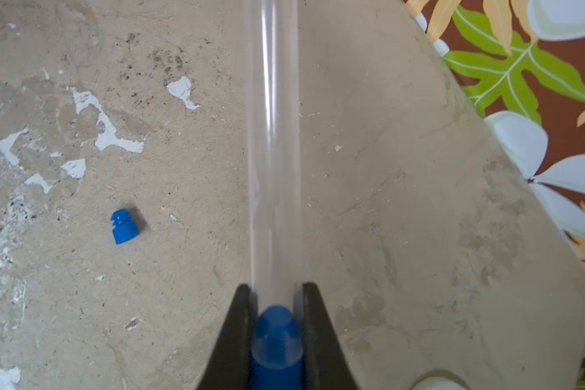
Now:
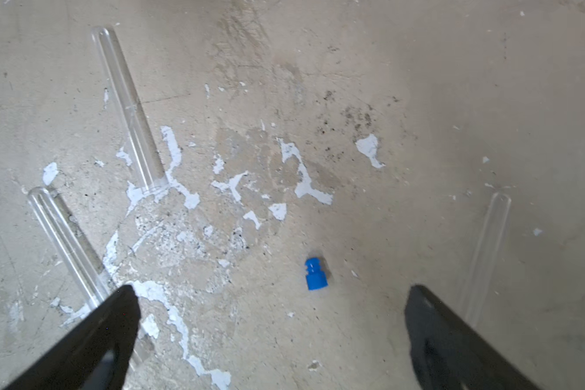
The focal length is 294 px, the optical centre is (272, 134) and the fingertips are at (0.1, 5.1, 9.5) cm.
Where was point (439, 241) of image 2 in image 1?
[257, 169]
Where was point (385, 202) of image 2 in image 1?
[202, 141]
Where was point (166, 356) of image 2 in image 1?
out of view
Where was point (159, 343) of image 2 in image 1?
out of view
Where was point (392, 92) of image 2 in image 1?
[203, 34]
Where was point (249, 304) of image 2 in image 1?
[41, 281]
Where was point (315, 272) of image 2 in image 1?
[123, 223]
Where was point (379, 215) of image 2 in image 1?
[197, 155]
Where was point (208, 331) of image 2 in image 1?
out of view
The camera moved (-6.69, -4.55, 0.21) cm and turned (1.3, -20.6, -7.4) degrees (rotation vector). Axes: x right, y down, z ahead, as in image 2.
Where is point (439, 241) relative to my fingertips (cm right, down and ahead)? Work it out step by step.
Match in image 1: (257, 169)
Lens distortion: small
With the camera's turn undone = (257, 169) rotated by (-1.3, 20.6, 7.4) degrees = (360, 182)
Disparity in x = 360 - 439 = -79 px
Pixels from centre = 360 - 272 = 88 px
Depth = (focal length * move right - pixels from centre * move ahead) / disparity = (294 * (-6.69) - 88 * 0.21) / (-79) = (-1966.86 - 18.48) / (-79) = -1985.34 / (-79) = 25.1 cm
Right of the camera ≈ 14.2 cm
Down from the camera ≈ 8.5 cm
Offset = (right, down, depth) - fingertips = (14.2, 8.5, 25.1) - (0.1, 5.1, 9.5) = (14.1, 3.4, 15.6) cm
Is that point where the fingertips would close? no
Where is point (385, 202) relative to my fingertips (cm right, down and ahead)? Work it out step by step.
Match in image 1: (202, 141)
Lens distortion: small
With the camera's turn undone = (202, 141) rotated by (-1.3, 20.6, 7.4) degrees = (308, 145)
Disparity in x = 308 - 385 = -77 px
Pixels from centre = 308 - 272 = 36 px
Depth = (focal length * move right - pixels from centre * move ahead) / disparity = (294 * (-6.69) - 36 * 0.21) / (-77) = (-1966.86 - 7.56) / (-77) = -1974.42 / (-77) = 25.6 cm
Right of the camera ≈ 9.9 cm
Down from the camera ≈ 5.5 cm
Offset = (right, down, depth) - fingertips = (9.9, 5.5, 25.6) - (0.1, 5.1, 9.5) = (9.8, 0.4, 16.1) cm
Is that point where the fingertips would close? no
